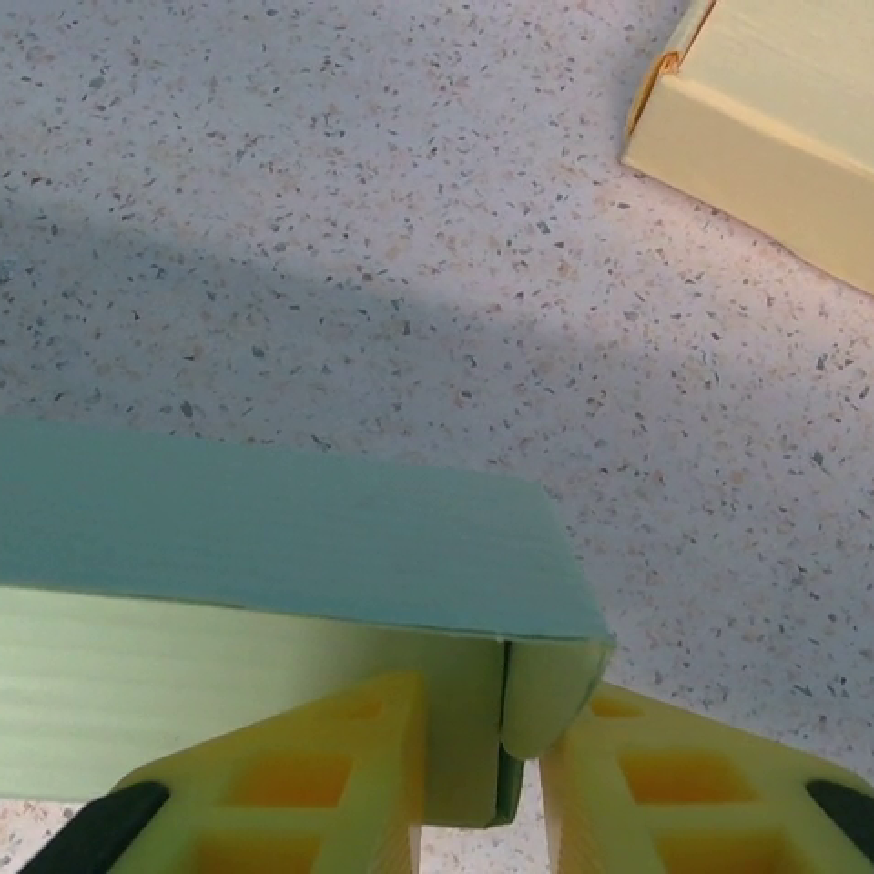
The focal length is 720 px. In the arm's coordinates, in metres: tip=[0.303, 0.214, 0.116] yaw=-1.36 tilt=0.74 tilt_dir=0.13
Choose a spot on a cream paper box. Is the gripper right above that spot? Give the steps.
Cream paper box: at (871, 132)
Going straight down, the gripper lands at: (481, 709)
Offset right in the picture ≈ 0.116 m
Offset up in the picture ≈ 0.146 m
Picture right, in the arm's axes = (cos(yaw), sin(yaw)) = (cos(-1.36), sin(-1.36)) = (0.209, -0.978)
Picture up, in the arm's axes = (-sin(yaw), cos(yaw)) = (0.978, 0.209)
Move = offset right × picture right + offset up × picture up = 0.116 × (0.209, -0.978) + 0.146 × (0.978, 0.209) = (0.167, -0.083) m
Target = tip + move = (0.303, 0.214) + (0.167, -0.083) = (0.470, 0.131) m
Distance to move = √(0.167² + (-0.083)²) = 0.186 m
Lined up (within 0.02 m)? 0.186 ≥ 0.02, so no
